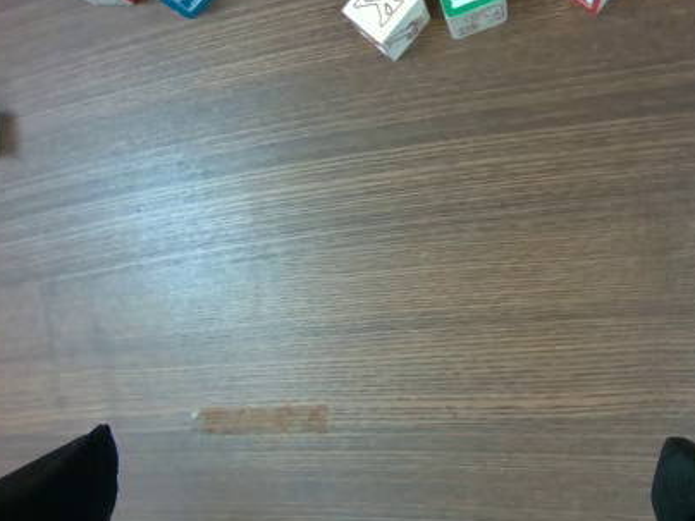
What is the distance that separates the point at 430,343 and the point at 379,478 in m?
0.084

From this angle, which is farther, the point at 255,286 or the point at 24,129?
the point at 24,129

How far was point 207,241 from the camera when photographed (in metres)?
0.341

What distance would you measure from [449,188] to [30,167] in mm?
277

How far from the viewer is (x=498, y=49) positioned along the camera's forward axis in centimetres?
28.6

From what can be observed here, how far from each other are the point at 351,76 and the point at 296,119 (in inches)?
1.56

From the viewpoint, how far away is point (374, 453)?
1.032 ft

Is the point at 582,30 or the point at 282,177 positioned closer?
the point at 582,30

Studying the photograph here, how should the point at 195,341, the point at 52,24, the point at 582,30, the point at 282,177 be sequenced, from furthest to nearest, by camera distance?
1. the point at 52,24
2. the point at 195,341
3. the point at 282,177
4. the point at 582,30

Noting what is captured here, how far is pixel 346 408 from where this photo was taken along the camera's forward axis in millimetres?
319

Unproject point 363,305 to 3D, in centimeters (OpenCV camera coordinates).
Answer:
(1.0, 2.5, 31.3)

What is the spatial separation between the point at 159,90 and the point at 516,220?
228 mm

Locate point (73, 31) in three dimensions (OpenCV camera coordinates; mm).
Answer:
(-174, -146, 366)

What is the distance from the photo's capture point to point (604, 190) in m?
0.272

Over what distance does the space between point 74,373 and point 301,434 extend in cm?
16.1

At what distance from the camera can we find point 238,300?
0.337 metres

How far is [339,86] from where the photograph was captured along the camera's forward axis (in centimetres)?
31.3

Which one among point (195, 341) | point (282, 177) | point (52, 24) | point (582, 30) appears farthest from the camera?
point (52, 24)

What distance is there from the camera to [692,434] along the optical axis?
264mm

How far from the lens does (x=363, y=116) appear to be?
30.9 centimetres

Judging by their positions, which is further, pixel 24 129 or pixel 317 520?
pixel 24 129

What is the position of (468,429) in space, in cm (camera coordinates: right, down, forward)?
(6.6, 9.1, 29.7)

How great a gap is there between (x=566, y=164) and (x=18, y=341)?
0.365 metres
